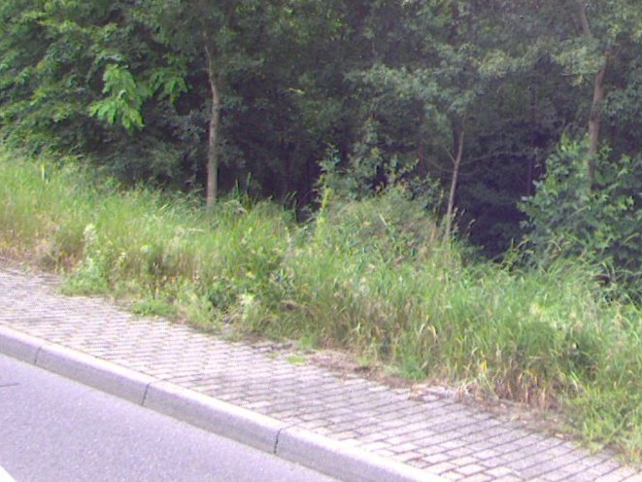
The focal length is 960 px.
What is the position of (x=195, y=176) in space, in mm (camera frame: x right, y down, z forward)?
(-1820, -952, 15094)

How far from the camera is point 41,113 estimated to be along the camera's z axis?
16.5 m

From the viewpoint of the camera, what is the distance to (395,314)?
6600mm

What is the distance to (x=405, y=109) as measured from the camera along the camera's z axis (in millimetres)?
13476

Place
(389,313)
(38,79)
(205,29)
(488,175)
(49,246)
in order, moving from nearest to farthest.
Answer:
1. (389,313)
2. (49,246)
3. (205,29)
4. (38,79)
5. (488,175)

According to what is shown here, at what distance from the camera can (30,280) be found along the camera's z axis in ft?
28.5

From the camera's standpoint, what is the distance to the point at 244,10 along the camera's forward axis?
16.4 meters

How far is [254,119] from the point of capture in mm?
15816

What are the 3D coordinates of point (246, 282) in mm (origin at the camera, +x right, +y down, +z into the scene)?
(-516, 289, 7367)

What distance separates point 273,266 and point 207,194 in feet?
29.0

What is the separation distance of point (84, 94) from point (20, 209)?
660cm

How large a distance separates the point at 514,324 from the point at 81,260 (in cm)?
428

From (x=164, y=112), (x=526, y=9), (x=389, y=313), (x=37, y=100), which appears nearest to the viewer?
(x=389, y=313)

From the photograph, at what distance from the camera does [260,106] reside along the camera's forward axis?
14.6 meters

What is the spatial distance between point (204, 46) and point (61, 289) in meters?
7.16

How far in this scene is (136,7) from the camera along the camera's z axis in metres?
15.4

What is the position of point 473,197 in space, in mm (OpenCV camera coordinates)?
(3089, -835, 19208)

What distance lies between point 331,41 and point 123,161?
352 centimetres

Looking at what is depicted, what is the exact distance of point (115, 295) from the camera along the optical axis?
8.10m

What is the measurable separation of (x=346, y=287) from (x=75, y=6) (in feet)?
33.7

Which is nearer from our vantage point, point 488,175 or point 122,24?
point 122,24

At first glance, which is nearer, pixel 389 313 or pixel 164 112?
pixel 389 313
